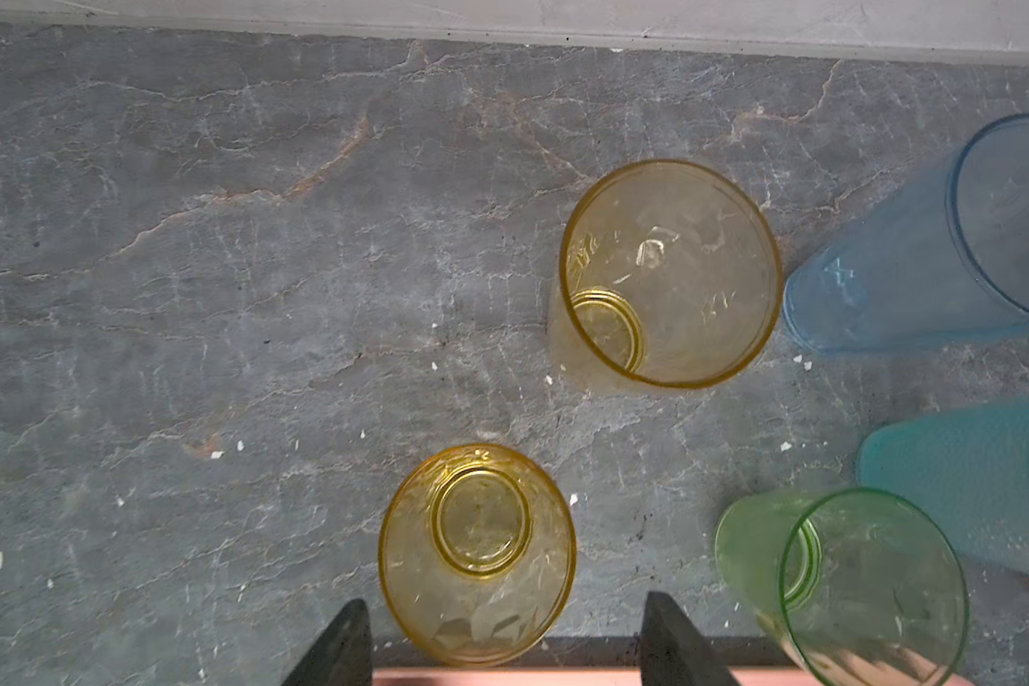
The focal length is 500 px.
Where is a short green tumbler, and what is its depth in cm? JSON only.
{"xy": [856, 631], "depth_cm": 25.4}
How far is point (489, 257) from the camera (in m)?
0.329
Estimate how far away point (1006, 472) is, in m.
0.214
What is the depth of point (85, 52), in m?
0.344
